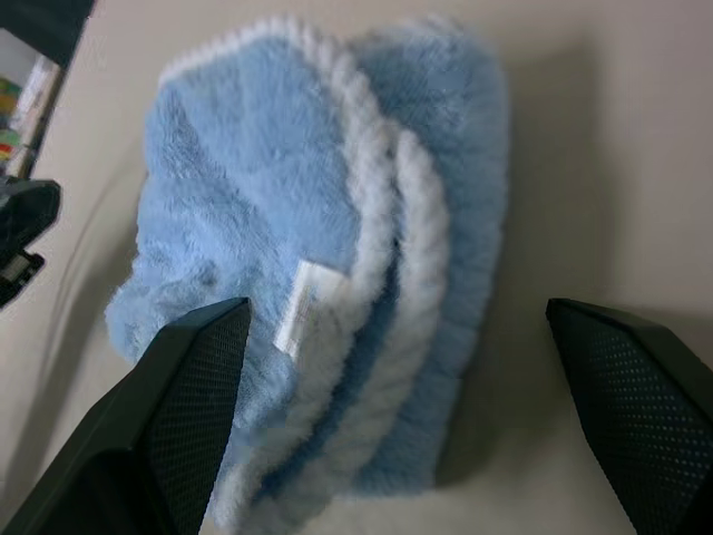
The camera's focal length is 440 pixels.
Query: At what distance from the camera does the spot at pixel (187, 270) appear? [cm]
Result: 14.2 centimeters or so.
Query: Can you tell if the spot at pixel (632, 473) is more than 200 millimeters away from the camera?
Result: no
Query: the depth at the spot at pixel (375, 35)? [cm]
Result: Looks like 10.5 centimeters.
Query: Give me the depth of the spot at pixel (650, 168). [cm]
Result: 9.1 centimeters, roughly.
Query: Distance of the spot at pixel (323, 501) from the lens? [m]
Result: It's roughly 0.089 meters from the lens.
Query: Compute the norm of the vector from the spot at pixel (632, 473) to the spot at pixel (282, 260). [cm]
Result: My estimate is 7.9 centimeters.
